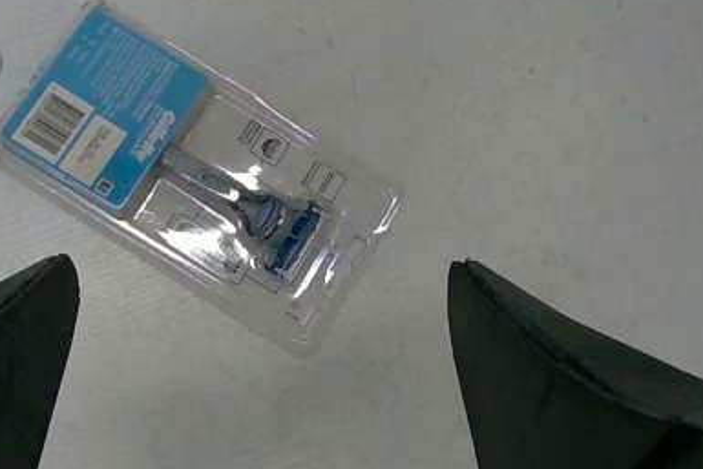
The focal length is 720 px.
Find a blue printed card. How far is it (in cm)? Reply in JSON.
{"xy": [103, 112], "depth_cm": 34.7}
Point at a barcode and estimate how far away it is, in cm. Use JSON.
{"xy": [59, 115], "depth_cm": 34.5}
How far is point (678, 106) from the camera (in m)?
0.411
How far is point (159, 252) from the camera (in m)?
0.360
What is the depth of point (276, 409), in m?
0.355
